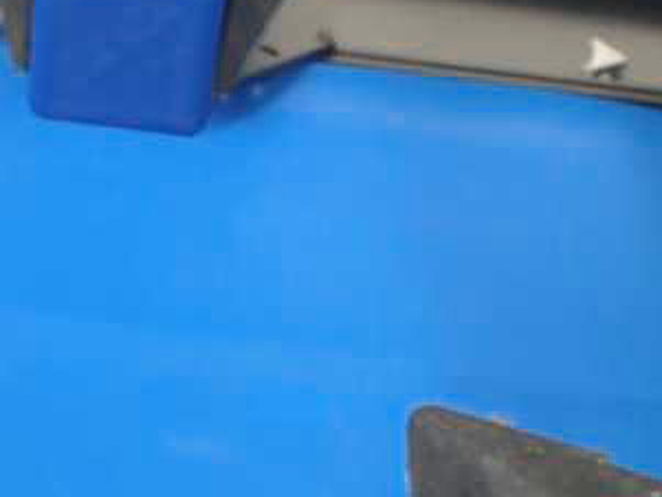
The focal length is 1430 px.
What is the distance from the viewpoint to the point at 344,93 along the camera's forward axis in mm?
764

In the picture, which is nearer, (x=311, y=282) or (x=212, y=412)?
(x=212, y=412)

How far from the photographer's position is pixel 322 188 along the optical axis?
0.691 meters

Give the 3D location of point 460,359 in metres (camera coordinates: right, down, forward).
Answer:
(0.055, 0.047, 0.608)

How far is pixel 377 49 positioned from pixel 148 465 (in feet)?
1.160

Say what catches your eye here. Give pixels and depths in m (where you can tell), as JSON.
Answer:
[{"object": "block", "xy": [133, 18]}, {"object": "black frame rail", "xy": [520, 40], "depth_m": 0.848}]

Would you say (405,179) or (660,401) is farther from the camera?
(405,179)

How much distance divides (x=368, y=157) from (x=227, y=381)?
189mm

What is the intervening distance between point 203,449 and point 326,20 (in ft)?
1.075

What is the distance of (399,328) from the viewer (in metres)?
0.617

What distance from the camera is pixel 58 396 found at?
544mm

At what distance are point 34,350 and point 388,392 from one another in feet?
0.472

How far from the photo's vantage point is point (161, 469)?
0.524 meters

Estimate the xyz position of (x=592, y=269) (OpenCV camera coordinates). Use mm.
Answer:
(121, 10, 677)

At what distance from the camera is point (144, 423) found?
1.777 feet

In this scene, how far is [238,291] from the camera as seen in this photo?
2.026 ft

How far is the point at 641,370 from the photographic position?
0.624m

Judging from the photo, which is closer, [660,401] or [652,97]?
[660,401]
